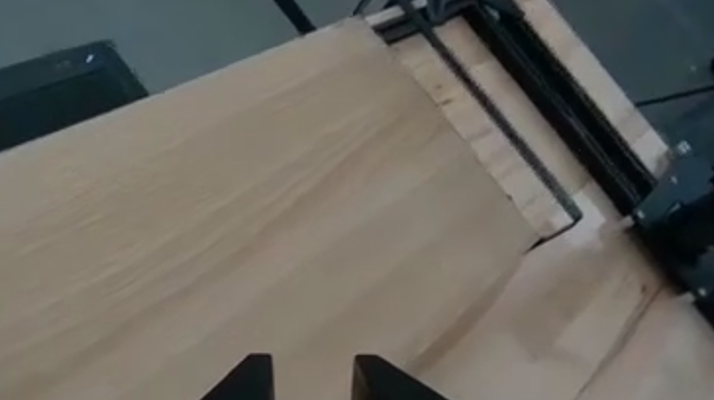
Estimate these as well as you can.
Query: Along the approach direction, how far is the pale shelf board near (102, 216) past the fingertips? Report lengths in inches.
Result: 7.7 inches
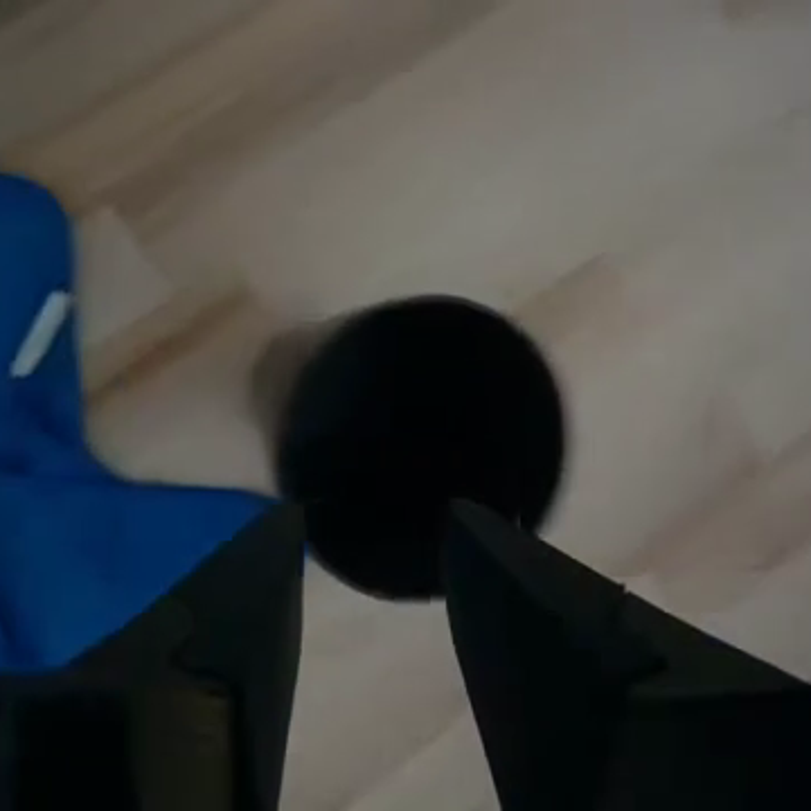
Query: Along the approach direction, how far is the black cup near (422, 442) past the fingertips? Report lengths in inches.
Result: 3.1 inches
